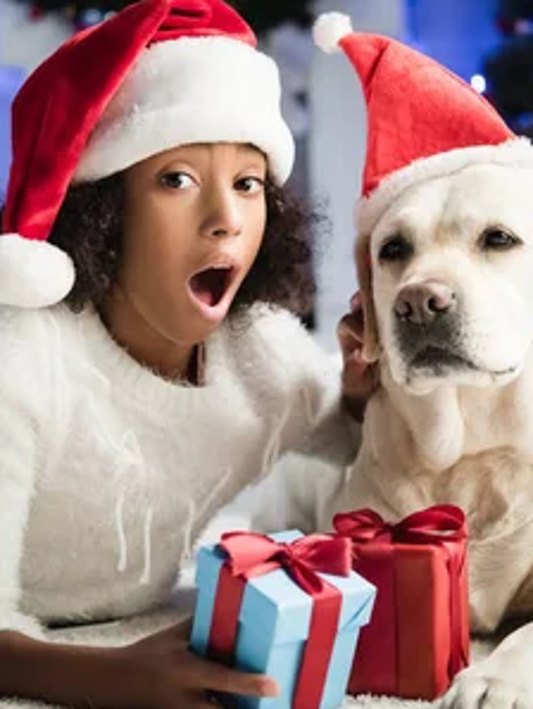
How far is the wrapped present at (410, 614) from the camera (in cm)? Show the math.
Edges: (426, 507), (426, 700)
Actual size: about 20.2 cm
Apparent size = 700 - 507 = 193 px
Focal length: about 1190 px
Depth = focal length * actual size / apparent size = 1190 * 20.2 / 193 = 124.5 cm
